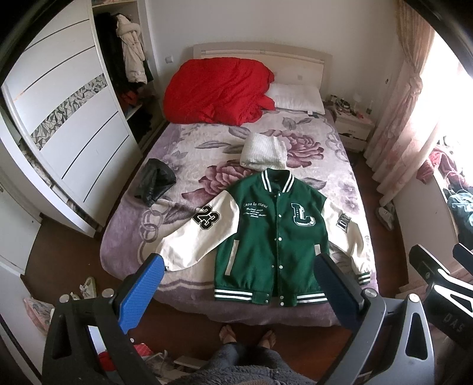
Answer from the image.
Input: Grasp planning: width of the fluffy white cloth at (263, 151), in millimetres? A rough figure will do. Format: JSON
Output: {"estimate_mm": 230}
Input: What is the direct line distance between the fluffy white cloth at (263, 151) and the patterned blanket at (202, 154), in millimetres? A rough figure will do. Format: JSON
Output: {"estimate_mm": 349}
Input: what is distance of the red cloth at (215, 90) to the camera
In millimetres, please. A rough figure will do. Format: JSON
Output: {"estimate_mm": 1121}
